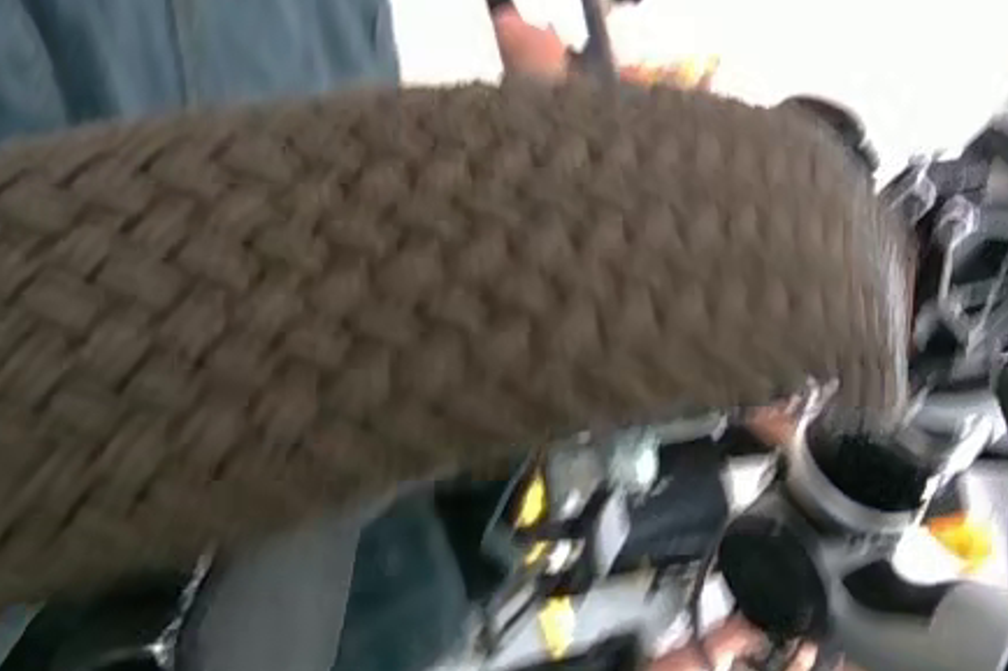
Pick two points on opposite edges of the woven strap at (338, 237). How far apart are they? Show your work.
Actual span ≈ 3.1 cm
Opposite edges: (305, 100), (399, 481)
Apparent span = √((399 - 305)² + (481 - 100)²) = 392 px
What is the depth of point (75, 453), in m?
0.062
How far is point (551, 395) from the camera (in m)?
0.067
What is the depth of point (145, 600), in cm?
6.2
